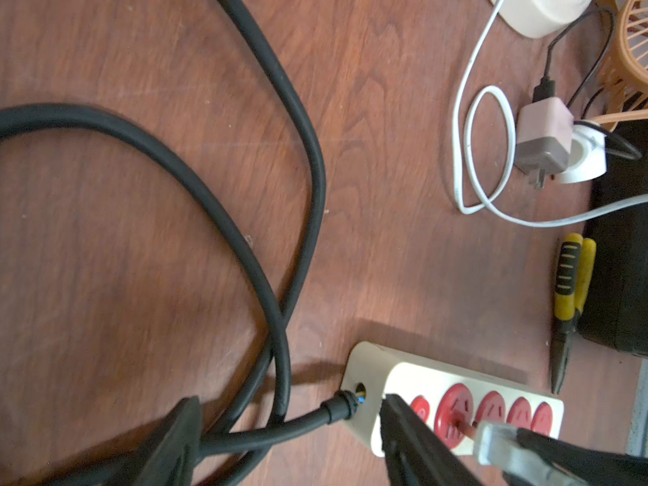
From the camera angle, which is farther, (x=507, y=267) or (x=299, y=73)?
(x=507, y=267)

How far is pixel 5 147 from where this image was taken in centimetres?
7.0

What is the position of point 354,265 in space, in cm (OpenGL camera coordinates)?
(1.6, -1.2, -15.1)

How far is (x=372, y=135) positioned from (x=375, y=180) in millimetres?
22

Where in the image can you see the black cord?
(305, 139)

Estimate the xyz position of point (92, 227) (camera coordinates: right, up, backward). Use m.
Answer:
(-0.078, 0.005, -0.083)

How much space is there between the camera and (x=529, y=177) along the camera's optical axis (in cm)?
24.3

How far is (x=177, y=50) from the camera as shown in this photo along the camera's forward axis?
0.311 feet

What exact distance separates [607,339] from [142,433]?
41.6 cm

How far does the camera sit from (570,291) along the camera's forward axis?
0.297m

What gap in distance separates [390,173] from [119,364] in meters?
0.154

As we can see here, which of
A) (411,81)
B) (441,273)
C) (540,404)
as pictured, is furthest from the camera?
(540,404)

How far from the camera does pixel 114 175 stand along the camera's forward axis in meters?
0.086

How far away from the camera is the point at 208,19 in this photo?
10.0 centimetres

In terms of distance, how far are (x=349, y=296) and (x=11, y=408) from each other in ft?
0.450

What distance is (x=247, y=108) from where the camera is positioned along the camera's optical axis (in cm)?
11.1

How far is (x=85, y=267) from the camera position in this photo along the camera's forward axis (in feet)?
0.272

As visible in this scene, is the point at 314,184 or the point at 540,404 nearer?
the point at 314,184
